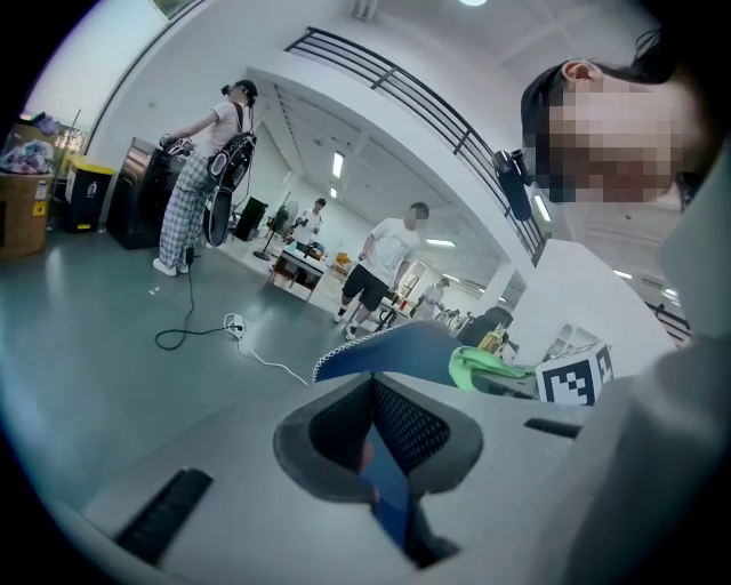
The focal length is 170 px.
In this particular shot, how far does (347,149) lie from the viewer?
277.4 centimetres

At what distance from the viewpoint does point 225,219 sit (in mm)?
1095

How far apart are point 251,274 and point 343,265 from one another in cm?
429.3

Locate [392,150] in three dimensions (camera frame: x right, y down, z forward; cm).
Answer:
(39.4, -215.0, 224.0)

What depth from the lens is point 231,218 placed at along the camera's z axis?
120.03 inches

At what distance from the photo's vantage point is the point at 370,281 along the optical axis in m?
1.759

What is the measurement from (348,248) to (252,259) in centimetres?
345.5

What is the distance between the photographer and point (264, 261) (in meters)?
3.231

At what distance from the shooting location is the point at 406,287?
20.854ft

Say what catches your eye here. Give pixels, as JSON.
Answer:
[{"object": "blue fabric", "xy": [383, 469]}, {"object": "cable", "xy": [193, 333]}]

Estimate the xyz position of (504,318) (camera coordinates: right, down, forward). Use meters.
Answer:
(1.175, 0.253, 1.240)

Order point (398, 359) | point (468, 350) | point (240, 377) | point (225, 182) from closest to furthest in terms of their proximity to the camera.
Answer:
point (468, 350), point (398, 359), point (240, 377), point (225, 182)

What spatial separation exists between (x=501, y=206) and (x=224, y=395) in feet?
13.507

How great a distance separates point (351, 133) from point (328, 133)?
0.625 m

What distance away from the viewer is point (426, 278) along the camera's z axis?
6203 mm

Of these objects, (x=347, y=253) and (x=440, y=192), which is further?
(x=347, y=253)

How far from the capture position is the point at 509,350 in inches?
92.70

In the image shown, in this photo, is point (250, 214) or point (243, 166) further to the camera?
point (250, 214)
